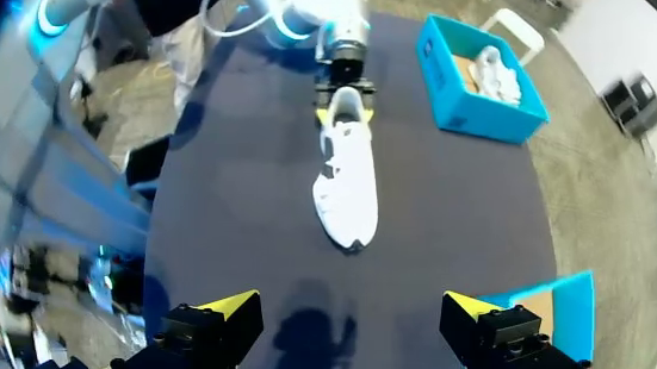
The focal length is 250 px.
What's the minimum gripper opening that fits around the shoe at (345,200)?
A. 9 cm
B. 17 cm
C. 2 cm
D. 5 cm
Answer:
A
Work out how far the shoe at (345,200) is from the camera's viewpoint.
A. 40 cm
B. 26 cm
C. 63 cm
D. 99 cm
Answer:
A
